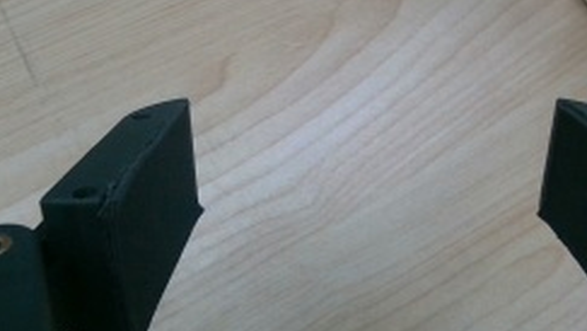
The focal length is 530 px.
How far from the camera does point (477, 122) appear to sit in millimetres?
191

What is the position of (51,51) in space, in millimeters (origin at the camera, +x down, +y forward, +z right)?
(-47, 219, -99)

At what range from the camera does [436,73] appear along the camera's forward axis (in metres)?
0.204

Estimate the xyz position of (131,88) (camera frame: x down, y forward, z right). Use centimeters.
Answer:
(-3.0, 20.8, -6.3)

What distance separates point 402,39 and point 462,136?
5.2cm

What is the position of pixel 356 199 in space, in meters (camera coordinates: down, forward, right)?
(0.011, 0.177, 0.021)

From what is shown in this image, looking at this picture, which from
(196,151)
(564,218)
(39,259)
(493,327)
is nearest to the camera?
(39,259)

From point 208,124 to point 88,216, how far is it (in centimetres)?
12.6

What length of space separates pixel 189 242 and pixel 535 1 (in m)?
0.179

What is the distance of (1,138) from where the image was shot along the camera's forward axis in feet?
0.649

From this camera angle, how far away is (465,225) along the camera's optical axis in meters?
0.171

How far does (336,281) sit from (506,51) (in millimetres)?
119

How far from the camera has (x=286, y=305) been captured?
0.527ft

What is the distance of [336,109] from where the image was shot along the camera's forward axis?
7.77 inches

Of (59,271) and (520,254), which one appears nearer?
(59,271)

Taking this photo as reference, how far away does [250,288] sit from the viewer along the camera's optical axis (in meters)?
0.164

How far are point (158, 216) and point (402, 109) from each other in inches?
5.00

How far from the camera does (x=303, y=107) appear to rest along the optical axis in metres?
0.199

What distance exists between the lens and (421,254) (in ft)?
0.546

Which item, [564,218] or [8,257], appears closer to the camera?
[8,257]

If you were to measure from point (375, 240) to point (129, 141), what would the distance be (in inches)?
3.95

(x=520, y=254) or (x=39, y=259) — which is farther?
(x=520, y=254)

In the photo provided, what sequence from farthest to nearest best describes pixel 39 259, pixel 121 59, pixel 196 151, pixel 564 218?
1. pixel 121 59
2. pixel 196 151
3. pixel 564 218
4. pixel 39 259
